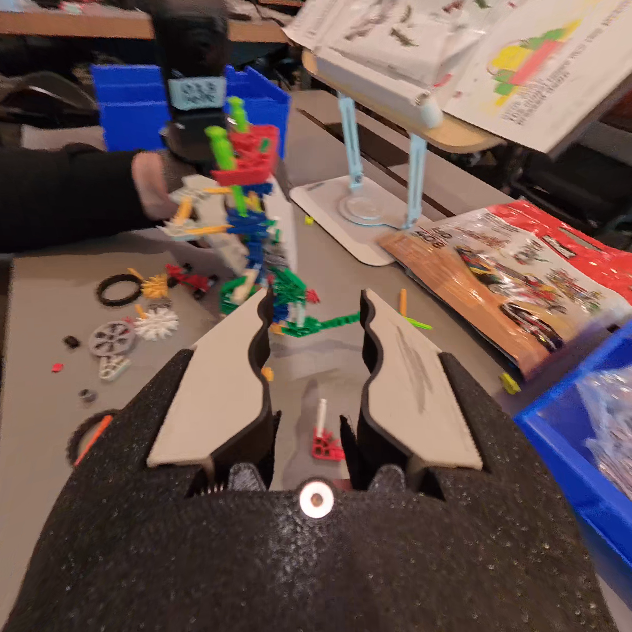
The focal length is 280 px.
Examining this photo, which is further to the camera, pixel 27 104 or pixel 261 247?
pixel 27 104

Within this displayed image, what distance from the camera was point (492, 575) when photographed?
0.041 metres

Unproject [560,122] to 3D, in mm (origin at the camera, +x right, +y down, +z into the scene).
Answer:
(174, -136, 199)

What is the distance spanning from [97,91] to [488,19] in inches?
24.27

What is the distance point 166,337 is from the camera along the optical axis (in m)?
0.281

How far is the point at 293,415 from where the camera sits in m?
0.239

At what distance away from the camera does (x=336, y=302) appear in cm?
32.8

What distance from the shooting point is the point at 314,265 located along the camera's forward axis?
368 millimetres

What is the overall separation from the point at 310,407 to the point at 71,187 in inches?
13.08

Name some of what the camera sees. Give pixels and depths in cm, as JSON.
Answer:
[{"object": "model", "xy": [252, 218], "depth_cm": 14.0}, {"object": "printed sheet", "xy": [418, 40], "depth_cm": 27.5}]

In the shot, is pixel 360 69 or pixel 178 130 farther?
pixel 360 69

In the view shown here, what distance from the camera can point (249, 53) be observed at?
2.576ft

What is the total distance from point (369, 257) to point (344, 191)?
7.08 inches

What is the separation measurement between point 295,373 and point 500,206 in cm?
48.9

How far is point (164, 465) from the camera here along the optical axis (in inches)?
2.39

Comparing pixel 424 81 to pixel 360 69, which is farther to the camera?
pixel 360 69

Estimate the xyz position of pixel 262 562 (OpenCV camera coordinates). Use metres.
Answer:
(-0.008, 0.039, 0.043)

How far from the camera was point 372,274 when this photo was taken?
14.37 inches
